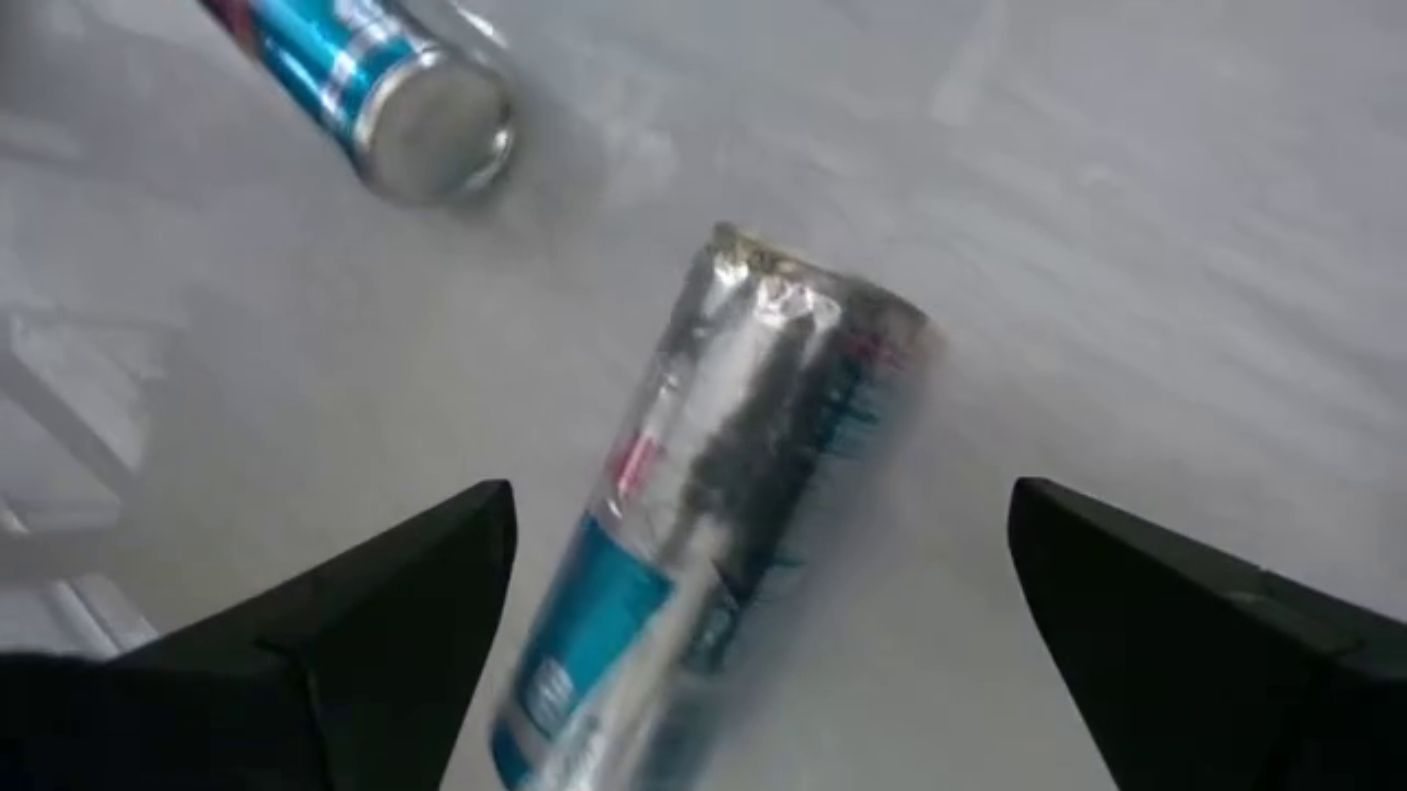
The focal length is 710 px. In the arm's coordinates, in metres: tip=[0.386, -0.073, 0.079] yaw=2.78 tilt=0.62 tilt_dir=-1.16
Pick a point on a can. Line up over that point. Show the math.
Can: pixel (783, 370)
Going straight down, the gripper lands at: (884, 488)
Error right in the image ≈ -0.009 m
Error up in the image ≈ 0.026 m
Image right, in the arm's axes = (cos(yaw), sin(yaw)) = (cos(2.78), sin(2.78)) = (-0.935, 0.354)
Image up, in the arm's axes = (-sin(yaw), cos(yaw)) = (-0.354, -0.935)
Move = error right × image right + error up × image up = -0.009 × (-0.935, 0.354) + 0.026 × (-0.354, -0.935) = (-0.001, -0.027) m
Target = tip + move = (0.386, -0.073) + (-0.001, -0.027) = (0.385, -0.100) m
Length of the move = √((-0.001)² + (-0.027)²) = 0.027 m
Already lined up (within 0.02 m)? 0.027 ≥ 0.02, so no
